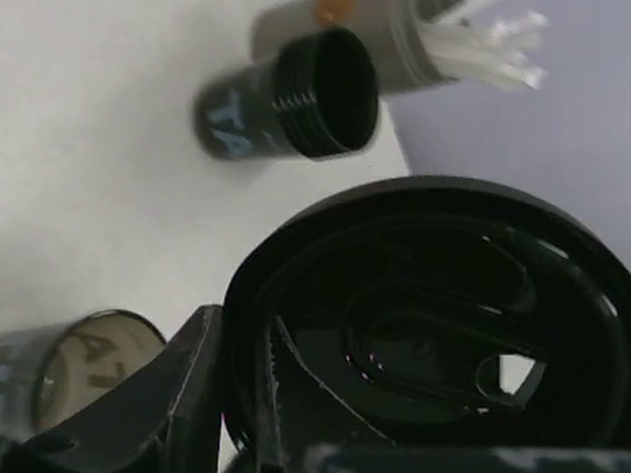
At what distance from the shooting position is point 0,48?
370 millimetres

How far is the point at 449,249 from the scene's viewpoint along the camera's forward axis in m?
0.136

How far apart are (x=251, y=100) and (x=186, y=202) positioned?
9.5cm

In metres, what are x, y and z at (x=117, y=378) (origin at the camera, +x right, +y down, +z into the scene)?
(-0.097, 0.070, 0.306)

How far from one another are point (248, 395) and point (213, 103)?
0.365 meters

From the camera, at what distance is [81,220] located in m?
0.407

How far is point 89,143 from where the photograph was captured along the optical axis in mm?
418

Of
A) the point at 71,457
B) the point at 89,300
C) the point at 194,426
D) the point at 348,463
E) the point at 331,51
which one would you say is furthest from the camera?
the point at 331,51

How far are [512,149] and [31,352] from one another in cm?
64.2

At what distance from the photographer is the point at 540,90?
74.3 centimetres

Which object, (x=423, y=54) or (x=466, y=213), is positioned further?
(x=423, y=54)

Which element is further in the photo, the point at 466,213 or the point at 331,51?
the point at 331,51

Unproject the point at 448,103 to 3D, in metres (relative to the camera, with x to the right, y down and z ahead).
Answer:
(0.159, -0.160, 0.799)

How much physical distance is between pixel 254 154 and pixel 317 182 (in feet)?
0.504

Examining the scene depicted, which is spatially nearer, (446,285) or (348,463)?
(348,463)

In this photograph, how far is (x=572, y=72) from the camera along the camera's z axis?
2.349ft

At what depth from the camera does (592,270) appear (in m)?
0.129

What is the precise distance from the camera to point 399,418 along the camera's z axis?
0.152 metres

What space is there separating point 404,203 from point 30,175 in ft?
1.040

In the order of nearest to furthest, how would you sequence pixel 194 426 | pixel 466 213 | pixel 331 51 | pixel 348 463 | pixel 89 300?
1. pixel 348 463
2. pixel 194 426
3. pixel 466 213
4. pixel 89 300
5. pixel 331 51

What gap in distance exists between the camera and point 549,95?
2.429ft

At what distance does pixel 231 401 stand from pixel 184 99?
38.4 cm

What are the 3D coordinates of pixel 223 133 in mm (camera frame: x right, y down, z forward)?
(-69, -77, 480)
